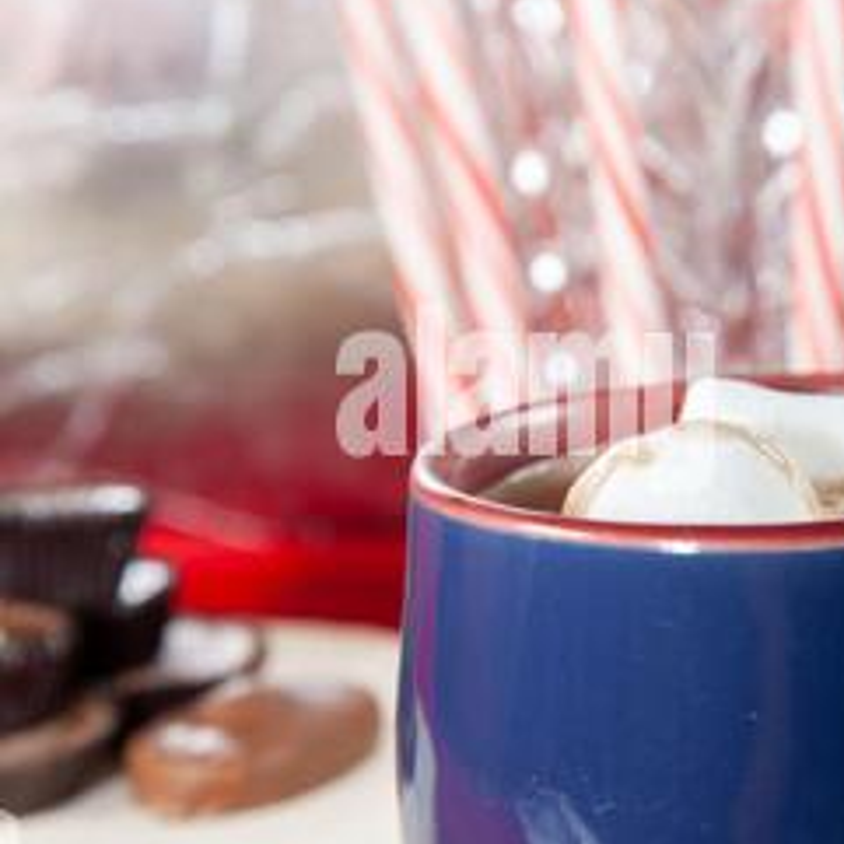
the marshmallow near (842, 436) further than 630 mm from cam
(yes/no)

no

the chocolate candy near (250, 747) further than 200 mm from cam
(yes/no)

yes

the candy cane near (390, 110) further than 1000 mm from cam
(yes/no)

no

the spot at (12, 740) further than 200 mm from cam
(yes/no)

yes

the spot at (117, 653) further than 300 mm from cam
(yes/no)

yes

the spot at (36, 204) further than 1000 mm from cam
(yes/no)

no

